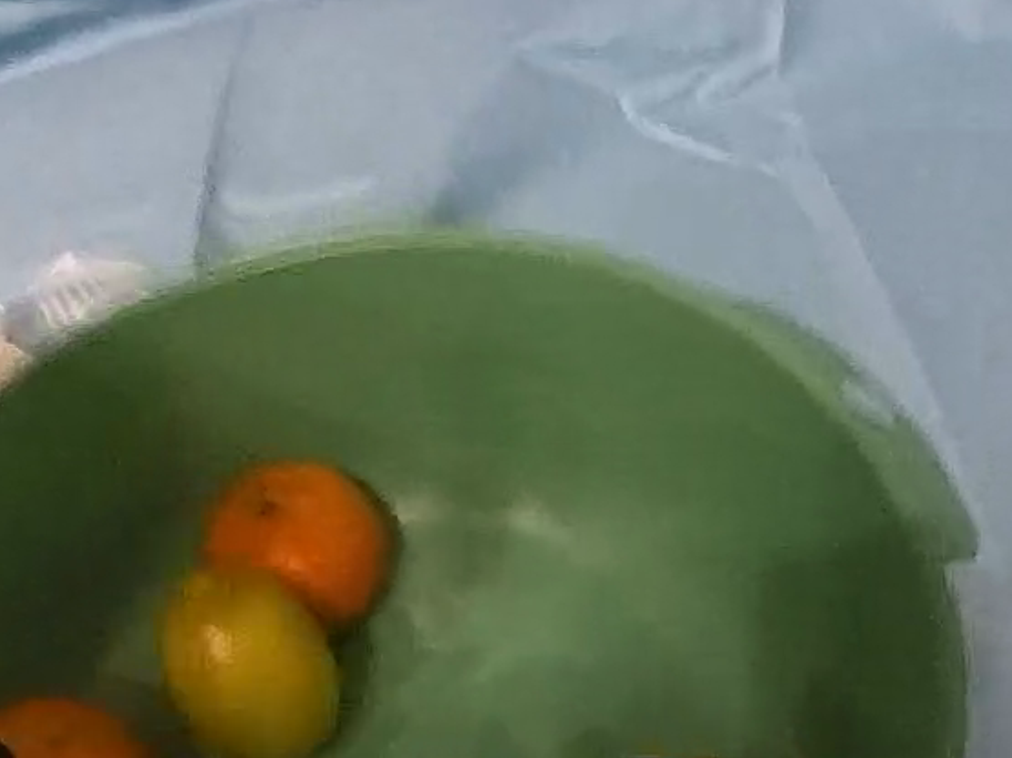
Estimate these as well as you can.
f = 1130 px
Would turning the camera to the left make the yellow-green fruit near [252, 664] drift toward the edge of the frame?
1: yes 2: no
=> 2: no
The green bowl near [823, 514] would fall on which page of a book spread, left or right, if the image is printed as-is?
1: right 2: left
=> 1: right
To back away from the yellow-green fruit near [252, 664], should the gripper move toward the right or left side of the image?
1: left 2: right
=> 2: right
